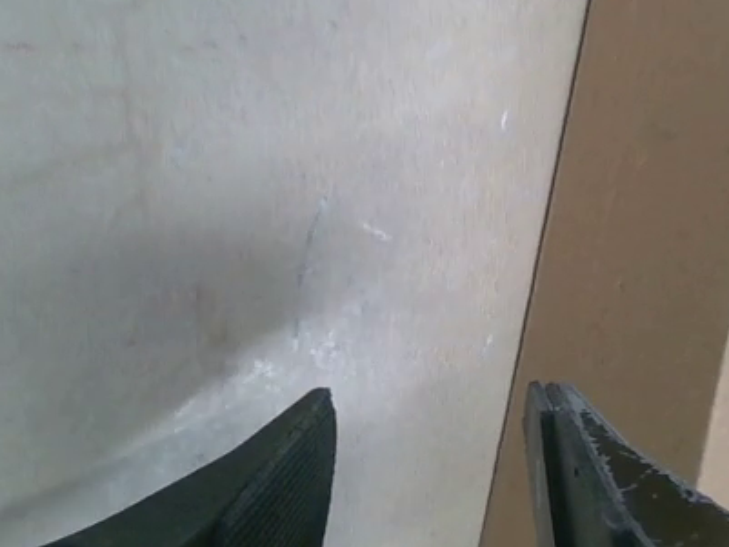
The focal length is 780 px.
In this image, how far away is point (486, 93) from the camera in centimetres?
19.1

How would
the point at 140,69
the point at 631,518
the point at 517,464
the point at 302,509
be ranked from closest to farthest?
the point at 631,518, the point at 302,509, the point at 140,69, the point at 517,464

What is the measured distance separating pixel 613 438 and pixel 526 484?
0.327 ft

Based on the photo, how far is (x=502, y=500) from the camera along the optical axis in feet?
0.694

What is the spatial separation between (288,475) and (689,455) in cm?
10.3

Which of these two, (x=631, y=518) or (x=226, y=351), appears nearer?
(x=631, y=518)

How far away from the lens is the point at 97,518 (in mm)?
157

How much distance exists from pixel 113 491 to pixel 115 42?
8.3 centimetres

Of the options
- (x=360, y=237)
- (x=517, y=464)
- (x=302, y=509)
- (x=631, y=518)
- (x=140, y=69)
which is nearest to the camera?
(x=631, y=518)

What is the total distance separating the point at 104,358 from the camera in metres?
0.153

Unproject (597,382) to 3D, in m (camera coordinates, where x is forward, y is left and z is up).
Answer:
(0.190, -0.058, -0.027)

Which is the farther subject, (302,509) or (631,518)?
(302,509)

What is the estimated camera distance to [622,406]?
183 mm

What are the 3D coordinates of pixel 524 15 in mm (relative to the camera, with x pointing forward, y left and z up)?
(193, -41, 65)

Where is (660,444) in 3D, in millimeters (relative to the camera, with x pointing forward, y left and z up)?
(174, -69, -40)

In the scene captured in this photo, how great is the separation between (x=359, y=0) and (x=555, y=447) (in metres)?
0.103

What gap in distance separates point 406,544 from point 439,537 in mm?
11

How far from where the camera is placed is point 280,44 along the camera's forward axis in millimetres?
161

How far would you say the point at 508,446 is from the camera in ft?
0.694

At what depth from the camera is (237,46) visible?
15.6cm

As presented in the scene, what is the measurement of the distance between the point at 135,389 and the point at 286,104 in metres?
0.063

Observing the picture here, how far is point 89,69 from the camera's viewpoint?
0.143 m

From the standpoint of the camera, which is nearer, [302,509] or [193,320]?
[302,509]
